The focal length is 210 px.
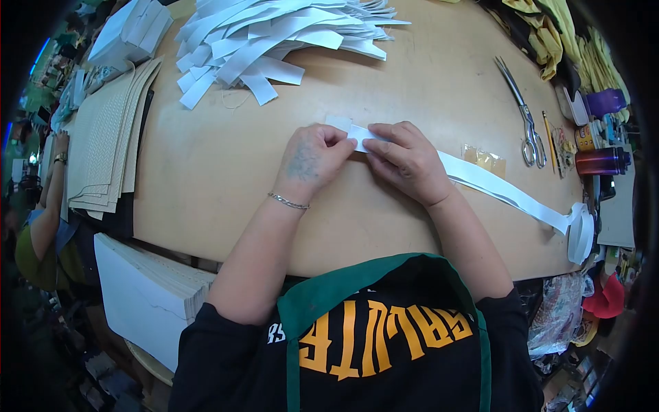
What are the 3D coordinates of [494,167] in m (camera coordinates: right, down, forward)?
(0.283, -0.073, 0.271)

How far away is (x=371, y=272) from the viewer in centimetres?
17.0

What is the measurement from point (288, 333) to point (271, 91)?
29.6cm

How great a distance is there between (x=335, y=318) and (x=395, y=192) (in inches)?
7.13

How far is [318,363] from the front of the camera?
0.143m

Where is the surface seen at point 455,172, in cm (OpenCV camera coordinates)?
(19.1, -5.6, 27.0)

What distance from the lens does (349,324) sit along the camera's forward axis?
0.177m

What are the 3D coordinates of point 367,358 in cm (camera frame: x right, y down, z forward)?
(3.8, 14.1, 16.3)

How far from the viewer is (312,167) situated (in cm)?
19.9

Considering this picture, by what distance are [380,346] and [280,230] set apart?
0.156m

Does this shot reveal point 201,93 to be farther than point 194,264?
No

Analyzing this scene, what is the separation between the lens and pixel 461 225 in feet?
0.718

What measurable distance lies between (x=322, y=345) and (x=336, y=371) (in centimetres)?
2.9

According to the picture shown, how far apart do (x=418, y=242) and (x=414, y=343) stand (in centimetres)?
15.1

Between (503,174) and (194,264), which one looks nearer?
(503,174)

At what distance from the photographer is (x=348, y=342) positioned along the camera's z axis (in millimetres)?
165

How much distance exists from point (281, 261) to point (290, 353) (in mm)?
104

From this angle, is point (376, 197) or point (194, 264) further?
point (194, 264)

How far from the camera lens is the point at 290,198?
0.199m

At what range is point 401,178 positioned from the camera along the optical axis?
0.234m

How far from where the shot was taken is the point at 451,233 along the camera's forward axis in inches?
8.92
